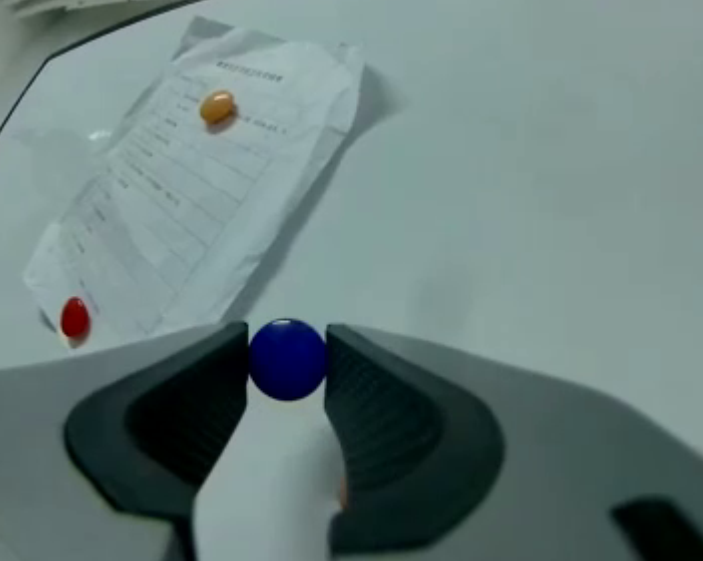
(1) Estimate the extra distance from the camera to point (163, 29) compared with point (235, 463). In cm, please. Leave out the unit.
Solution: 9.4
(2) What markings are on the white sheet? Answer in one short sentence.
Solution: It has printed dark text and thin ruled lines.
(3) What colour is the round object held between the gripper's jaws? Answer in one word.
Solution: Blue
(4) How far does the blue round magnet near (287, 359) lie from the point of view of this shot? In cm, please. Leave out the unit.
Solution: 11.3
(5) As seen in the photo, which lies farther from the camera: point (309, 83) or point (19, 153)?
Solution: point (19, 153)
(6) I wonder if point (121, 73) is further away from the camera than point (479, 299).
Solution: yes
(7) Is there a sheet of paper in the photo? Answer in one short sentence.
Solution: Yes, there is a sheet of paper in the photo.
